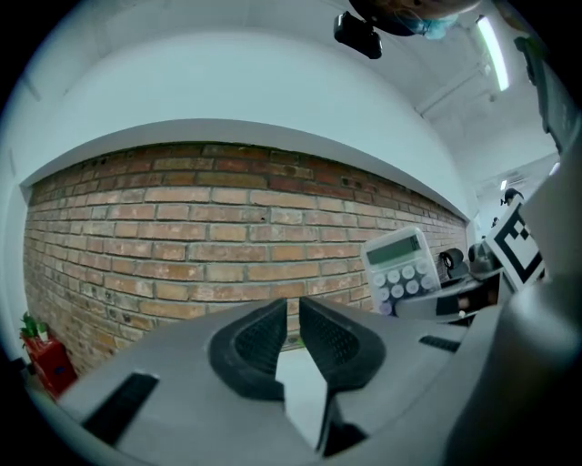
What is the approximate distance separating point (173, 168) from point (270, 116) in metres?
0.351

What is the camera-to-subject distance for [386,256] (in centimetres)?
16.6

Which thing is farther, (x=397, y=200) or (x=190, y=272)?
(x=397, y=200)

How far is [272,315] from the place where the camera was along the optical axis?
85 millimetres

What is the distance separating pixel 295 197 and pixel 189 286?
0.423 m

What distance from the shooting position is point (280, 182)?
44.7 centimetres

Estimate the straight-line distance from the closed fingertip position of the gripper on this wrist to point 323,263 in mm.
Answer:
357

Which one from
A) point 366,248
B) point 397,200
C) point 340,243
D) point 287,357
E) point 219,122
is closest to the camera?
point 366,248

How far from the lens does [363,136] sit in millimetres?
427

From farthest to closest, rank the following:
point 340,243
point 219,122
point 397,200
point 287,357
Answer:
point 397,200 > point 340,243 > point 287,357 > point 219,122

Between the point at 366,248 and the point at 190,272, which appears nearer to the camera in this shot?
the point at 366,248

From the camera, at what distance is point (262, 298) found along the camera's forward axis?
373mm

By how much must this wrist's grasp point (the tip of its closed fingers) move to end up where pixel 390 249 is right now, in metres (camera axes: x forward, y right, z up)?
(0.053, 0.127, 0.029)

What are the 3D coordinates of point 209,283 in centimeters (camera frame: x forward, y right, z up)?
(33.8, -22.9, -14.5)

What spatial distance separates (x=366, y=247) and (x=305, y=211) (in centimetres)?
29.5

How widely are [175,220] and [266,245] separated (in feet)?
0.944

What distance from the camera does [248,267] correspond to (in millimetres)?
378

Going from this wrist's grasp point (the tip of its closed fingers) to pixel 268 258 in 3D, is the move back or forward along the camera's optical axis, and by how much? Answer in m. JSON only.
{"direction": "forward", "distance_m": 0.290}

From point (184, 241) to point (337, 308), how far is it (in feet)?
1.385

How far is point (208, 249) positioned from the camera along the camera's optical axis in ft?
1.156

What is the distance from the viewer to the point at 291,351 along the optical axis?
0.359 m

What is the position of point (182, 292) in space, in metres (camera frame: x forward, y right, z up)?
(0.309, -0.308, -0.172)

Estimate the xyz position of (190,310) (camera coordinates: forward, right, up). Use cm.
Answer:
(30.7, -28.7, -22.5)

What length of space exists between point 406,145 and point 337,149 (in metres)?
0.578

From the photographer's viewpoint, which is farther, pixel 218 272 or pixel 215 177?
pixel 215 177

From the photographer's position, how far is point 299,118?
13.50 inches

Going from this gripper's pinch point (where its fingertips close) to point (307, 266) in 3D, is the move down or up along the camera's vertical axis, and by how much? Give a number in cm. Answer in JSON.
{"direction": "down", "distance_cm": 5.7}
